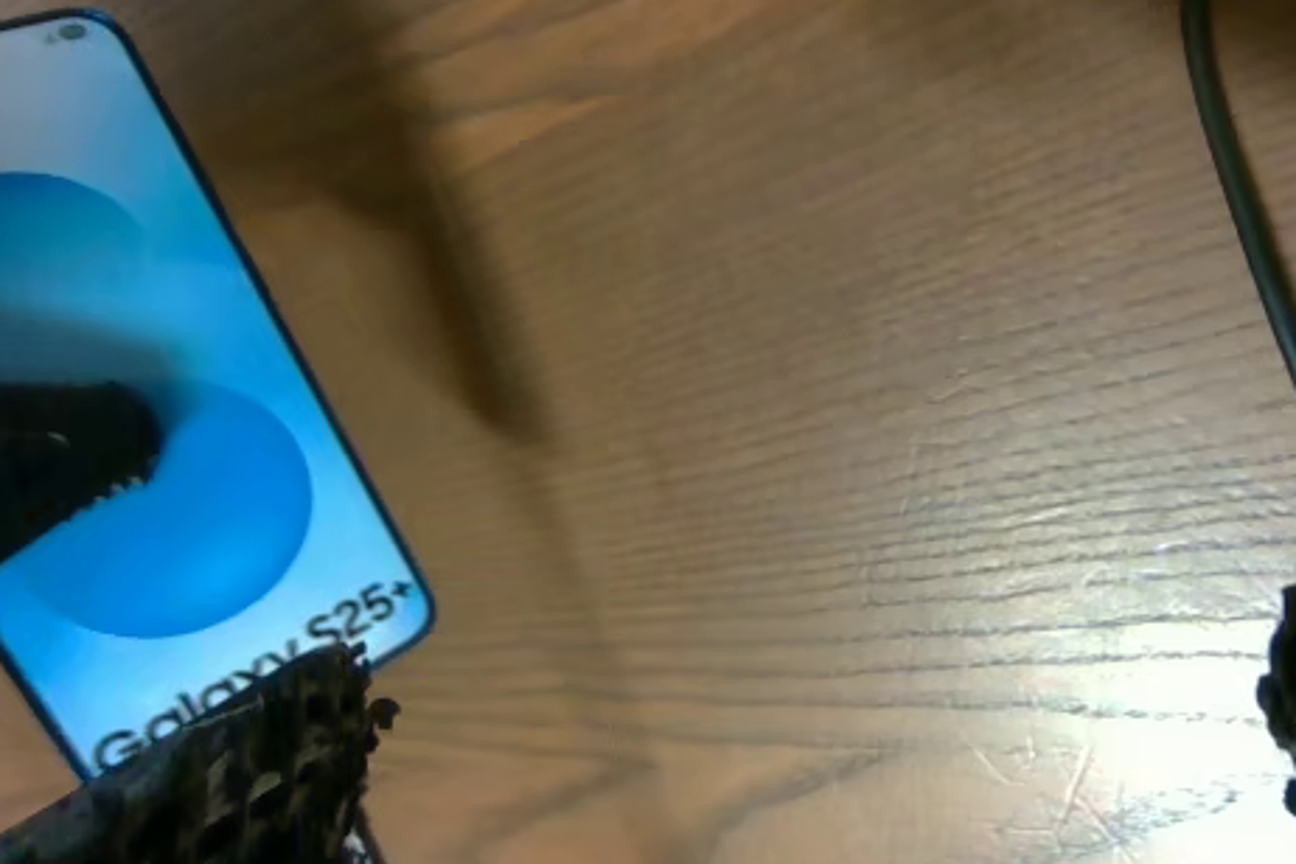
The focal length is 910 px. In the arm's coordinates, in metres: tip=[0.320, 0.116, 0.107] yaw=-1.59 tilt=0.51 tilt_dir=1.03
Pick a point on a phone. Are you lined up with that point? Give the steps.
Phone: pixel (74, 279)
Where the gripper would land: (1018, 444)
Offset right in the picture ≈ -0.168 m
Offset up in the picture ≈ 0.037 m
Picture right, in the arm's axes = (cos(yaw), sin(yaw)) = (cos(-1.59), sin(-1.59)) = (-0.019, -1.000)
Picture up, in the arm's axes = (-sin(yaw), cos(yaw)) = (1.000, -0.019)
Move = offset right × picture right + offset up × picture up = -0.168 × (-0.019, -1.000) + 0.037 × (1.000, -0.019) = (0.040, 0.167) m
New position = tip + move = (0.320, 0.116) + (0.040, 0.167) = (0.360, 0.283) m
Distance to move = √(0.040² + 0.167²) = 0.172 m
Lined up (within 0.02 m)? 0.172 ≥ 0.02, so no
